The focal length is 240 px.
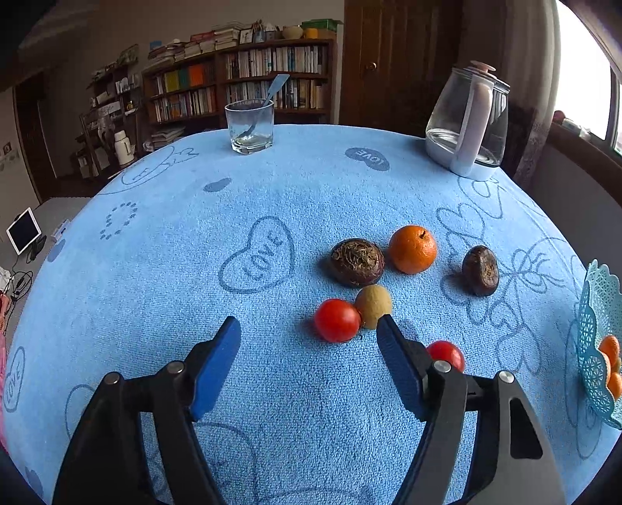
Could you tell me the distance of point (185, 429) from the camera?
42mm

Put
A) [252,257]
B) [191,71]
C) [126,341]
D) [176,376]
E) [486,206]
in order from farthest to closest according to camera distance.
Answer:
[191,71] > [486,206] > [252,257] > [126,341] > [176,376]

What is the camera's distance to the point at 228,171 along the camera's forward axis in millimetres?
284

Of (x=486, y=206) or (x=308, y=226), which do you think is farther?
(x=486, y=206)

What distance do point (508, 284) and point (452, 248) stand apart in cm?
7.2

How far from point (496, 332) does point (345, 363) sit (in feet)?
0.415

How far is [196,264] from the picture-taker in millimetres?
180

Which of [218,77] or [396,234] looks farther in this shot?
[218,77]

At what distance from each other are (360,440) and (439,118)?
0.468 m

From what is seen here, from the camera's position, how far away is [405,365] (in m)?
0.079

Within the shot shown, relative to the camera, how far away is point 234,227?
21.0 centimetres

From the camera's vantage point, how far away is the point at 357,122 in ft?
5.182

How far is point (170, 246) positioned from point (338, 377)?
0.175 metres

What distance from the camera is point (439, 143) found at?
0.325m

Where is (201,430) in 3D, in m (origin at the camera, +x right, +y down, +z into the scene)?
(-0.060, 0.098, 0.098)

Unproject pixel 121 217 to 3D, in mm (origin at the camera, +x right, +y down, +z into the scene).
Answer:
(-219, -45, 214)

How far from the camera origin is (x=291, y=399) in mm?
117

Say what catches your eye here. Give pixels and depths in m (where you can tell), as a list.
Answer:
- tan longan (373, 306): 0.139 m
- cherry tomato (337, 319): 0.131 m
- kettle (467, 124): 0.234 m
- glass (250, 126)
